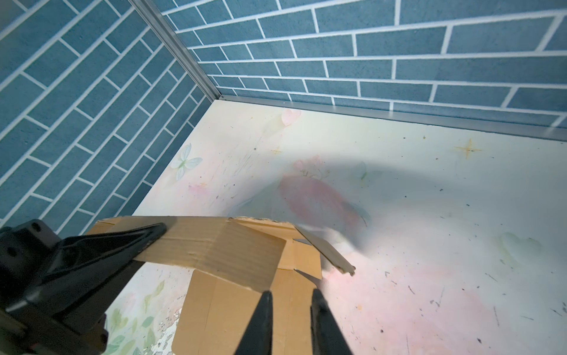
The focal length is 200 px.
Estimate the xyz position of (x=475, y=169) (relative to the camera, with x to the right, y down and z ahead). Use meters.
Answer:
(0.269, -0.023, 0.287)

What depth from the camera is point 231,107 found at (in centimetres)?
59.3

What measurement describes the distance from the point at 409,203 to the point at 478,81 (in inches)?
7.42

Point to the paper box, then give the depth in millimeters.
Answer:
(214, 246), 155 millimeters

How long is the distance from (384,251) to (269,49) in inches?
16.84

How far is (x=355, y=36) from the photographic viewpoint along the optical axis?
0.320m

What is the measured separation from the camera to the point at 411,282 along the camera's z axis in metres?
0.257

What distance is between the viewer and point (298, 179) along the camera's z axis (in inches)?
15.41

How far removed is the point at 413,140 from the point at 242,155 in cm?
35.4

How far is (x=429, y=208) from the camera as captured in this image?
286 millimetres

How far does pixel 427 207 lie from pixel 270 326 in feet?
0.976

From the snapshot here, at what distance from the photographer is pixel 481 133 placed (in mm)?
305

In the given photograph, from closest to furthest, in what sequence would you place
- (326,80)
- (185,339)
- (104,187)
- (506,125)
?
1. (185,339)
2. (506,125)
3. (326,80)
4. (104,187)

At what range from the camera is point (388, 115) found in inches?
15.51

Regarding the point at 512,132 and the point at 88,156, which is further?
the point at 88,156

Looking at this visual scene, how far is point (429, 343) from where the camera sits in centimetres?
22.6

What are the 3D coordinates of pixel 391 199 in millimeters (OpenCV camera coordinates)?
(161, 20, 311)

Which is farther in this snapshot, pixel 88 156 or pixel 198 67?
pixel 198 67
